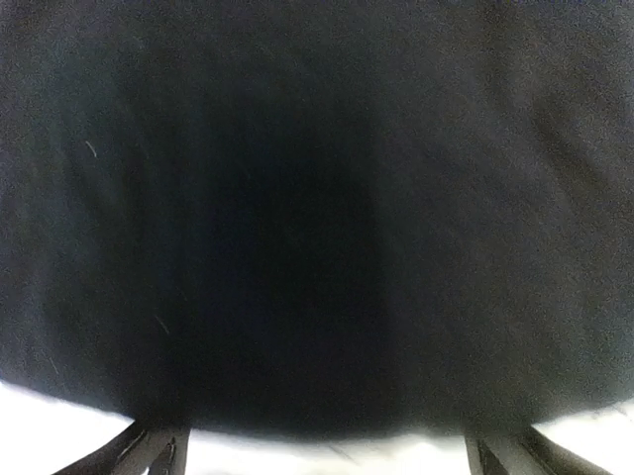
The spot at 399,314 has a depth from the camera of 8.1 centimetres.
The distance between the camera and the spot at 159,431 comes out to 7.5 centimetres.
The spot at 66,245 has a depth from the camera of 8.6 centimetres.
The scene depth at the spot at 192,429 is 8.7 centimetres.
